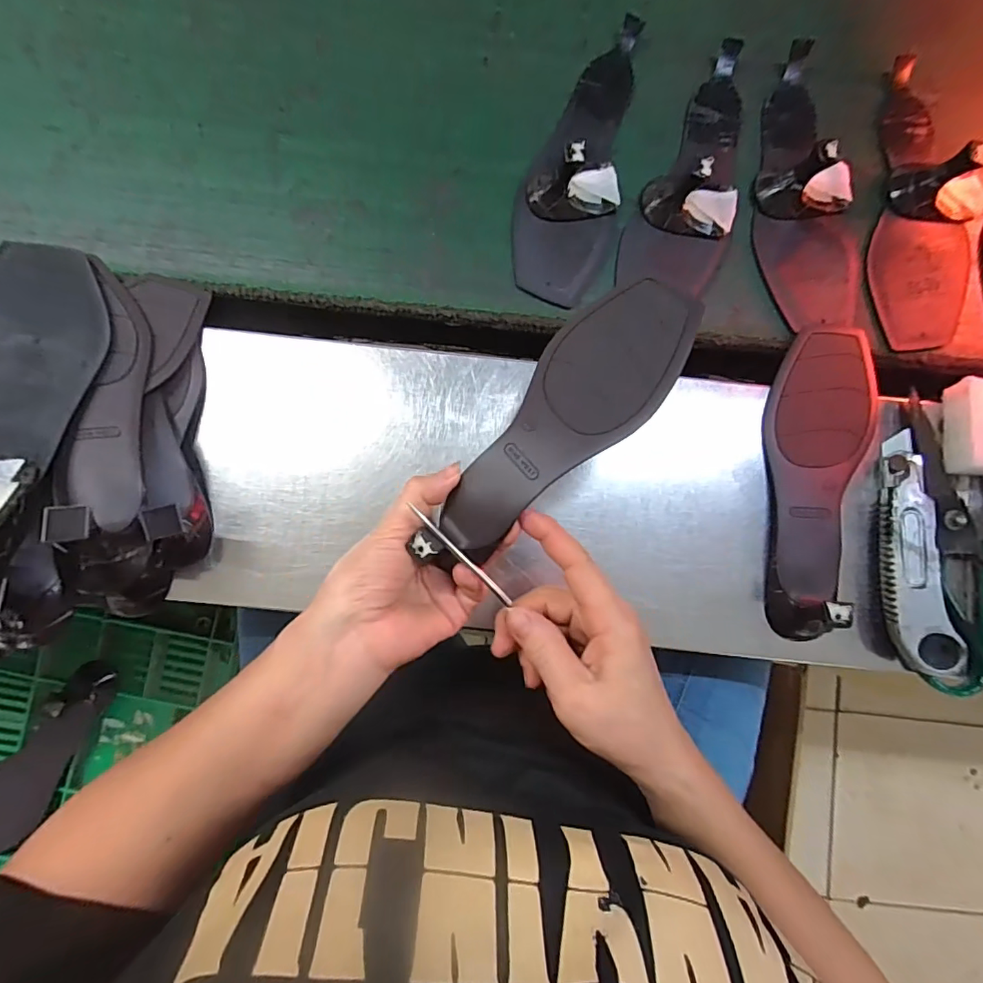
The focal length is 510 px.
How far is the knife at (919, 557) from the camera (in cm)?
34.4
